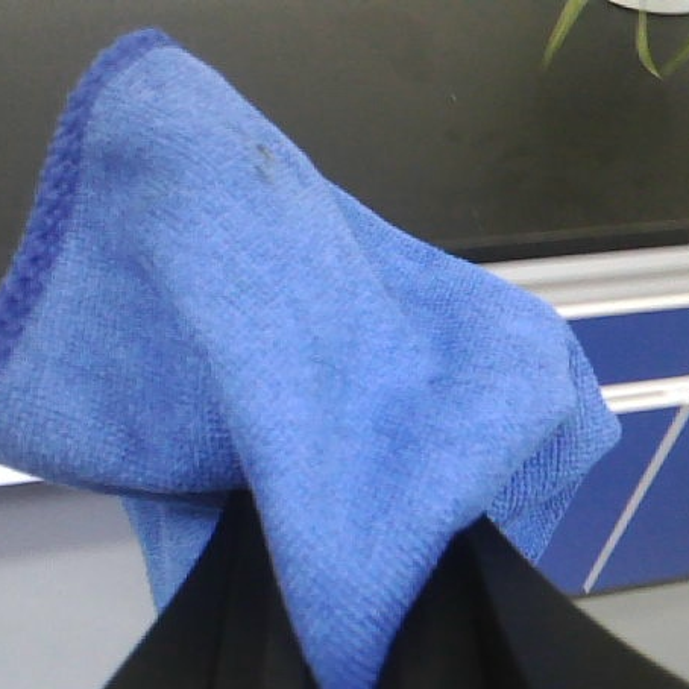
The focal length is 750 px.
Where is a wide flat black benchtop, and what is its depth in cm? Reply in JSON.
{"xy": [363, 137], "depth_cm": 65.6}
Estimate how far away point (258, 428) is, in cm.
9.5
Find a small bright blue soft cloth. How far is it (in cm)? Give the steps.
Position in the image: (301, 364)
Edges: (26, 228), (457, 531)
Span in the image = √((457 − 26)² + (531 − 228)²) = 527 px
Real span ≈ 7.4 cm
Depth = focal length × real span / span in the image = 750 × 7.4 / 527 = 10.5 cm
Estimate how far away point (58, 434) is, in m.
0.106
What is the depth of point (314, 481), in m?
0.092
